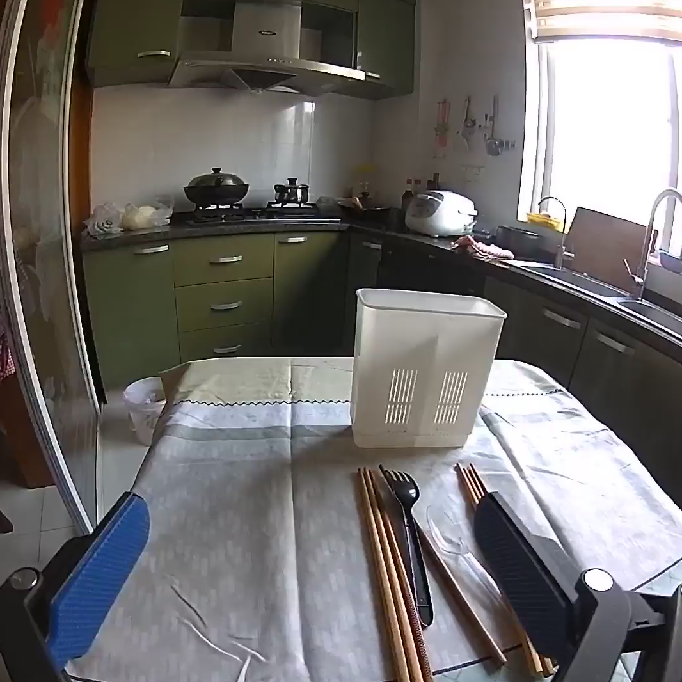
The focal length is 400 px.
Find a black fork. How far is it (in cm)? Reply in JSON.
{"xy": [404, 487], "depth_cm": 34.7}
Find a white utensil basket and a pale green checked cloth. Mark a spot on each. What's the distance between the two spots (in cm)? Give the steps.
White utensil basket: pixel (425, 348), depth ≈ 35.8 cm
Pale green checked cloth: pixel (237, 668), depth ≈ 20.4 cm
Offset across the image ≈ 26.8 cm
Depth offset = 35.8 - 20.4 = 15.4 cm
Straight-line distance = √(offset across the image² + depth offset²) = √(26.8² + 15.4²) = 30.9 cm
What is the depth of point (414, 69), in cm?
167.9
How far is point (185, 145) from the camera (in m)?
1.792
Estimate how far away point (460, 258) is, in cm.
123.6
